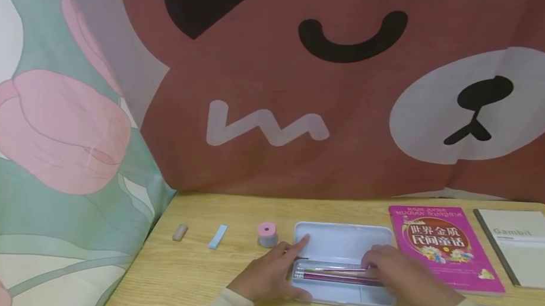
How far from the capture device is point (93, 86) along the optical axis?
0.548 m

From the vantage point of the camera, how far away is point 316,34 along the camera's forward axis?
511mm

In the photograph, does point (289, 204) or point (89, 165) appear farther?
point (289, 204)

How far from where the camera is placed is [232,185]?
30.80 inches

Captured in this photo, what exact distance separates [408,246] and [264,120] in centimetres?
44.8

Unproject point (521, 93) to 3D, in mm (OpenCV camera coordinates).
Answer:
(473, -125, 533)

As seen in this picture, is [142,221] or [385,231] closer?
[385,231]

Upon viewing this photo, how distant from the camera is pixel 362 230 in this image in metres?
0.588

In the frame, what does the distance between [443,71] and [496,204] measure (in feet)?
1.431

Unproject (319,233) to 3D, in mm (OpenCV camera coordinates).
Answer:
(102, 195, 603)

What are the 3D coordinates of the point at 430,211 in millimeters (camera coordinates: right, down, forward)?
(389, 161, 685)

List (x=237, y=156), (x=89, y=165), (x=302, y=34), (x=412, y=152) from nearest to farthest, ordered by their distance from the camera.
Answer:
(x=302, y=34) → (x=89, y=165) → (x=412, y=152) → (x=237, y=156)

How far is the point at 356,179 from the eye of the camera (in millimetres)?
721

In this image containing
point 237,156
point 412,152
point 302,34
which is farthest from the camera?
point 237,156

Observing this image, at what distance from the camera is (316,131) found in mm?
640

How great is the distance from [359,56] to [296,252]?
441 mm

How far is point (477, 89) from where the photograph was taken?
0.531 meters

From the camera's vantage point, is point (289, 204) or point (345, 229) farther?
point (289, 204)

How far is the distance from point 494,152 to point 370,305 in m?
0.453

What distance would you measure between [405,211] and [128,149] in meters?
0.696

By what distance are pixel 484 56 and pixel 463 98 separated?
0.274ft

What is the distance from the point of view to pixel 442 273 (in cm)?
55.3

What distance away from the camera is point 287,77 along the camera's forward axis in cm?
56.6
